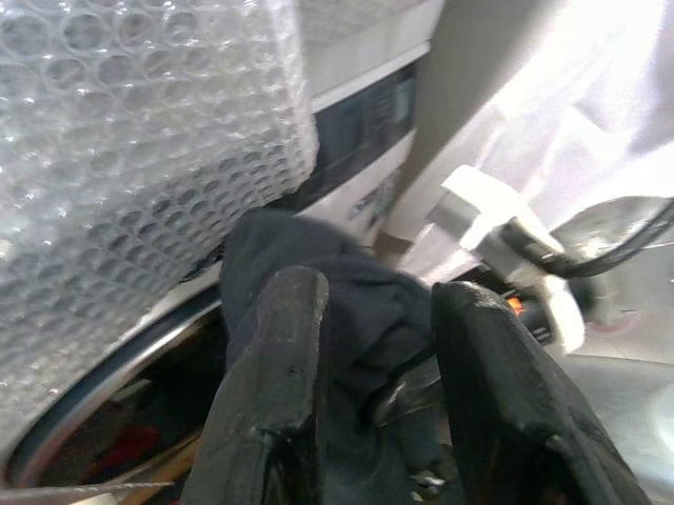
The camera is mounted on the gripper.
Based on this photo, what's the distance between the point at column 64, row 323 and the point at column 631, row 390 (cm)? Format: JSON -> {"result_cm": 34.5}
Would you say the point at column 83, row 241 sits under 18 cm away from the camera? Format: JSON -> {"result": true}
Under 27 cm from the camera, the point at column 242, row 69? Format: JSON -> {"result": true}
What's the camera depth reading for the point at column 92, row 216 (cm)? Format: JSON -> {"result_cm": 13.1}
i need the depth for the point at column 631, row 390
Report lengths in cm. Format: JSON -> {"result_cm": 30.0}
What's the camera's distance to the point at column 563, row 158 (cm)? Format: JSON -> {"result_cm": 38.2}
